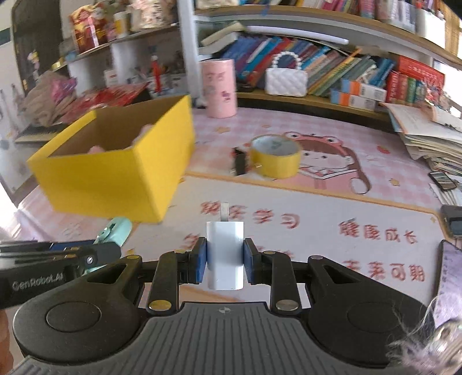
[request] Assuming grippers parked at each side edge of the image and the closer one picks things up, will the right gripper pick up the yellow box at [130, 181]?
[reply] no
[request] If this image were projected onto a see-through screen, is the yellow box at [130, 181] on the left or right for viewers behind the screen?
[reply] right
